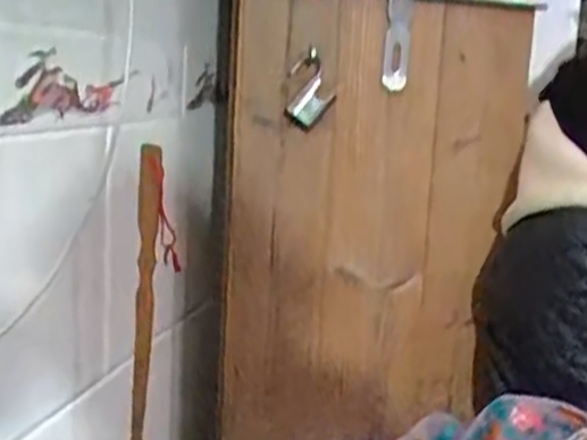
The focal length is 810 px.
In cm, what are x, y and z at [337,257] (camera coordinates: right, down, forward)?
(6.0, 5.2, 110.1)

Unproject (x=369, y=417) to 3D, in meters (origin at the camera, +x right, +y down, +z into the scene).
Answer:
(0.109, 0.283, 1.161)

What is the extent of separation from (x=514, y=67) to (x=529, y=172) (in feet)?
0.501

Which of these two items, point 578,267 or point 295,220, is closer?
point 578,267

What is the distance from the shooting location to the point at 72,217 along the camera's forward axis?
3.226ft

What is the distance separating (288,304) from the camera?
3.670ft

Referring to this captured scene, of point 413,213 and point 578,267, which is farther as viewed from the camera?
point 413,213

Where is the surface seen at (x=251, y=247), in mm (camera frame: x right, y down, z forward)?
(-57, 38, 1110)

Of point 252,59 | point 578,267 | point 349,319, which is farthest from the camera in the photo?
point 349,319

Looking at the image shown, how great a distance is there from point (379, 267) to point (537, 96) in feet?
1.037

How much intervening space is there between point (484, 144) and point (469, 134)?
2.6 centimetres

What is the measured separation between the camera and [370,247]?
1099 mm

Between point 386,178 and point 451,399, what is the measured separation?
34.3 centimetres

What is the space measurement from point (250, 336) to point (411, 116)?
1.225 ft

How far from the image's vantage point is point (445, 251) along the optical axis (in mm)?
1117

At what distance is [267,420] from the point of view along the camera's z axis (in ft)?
3.769

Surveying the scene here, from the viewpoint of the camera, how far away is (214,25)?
47.19 inches

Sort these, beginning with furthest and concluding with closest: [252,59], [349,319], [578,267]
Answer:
[349,319] → [252,59] → [578,267]

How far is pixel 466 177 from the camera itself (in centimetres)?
109.2

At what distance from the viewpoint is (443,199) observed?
1090 mm

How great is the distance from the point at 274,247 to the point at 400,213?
0.177 m

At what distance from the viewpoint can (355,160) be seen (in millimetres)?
1067

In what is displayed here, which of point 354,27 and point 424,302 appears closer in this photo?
point 354,27
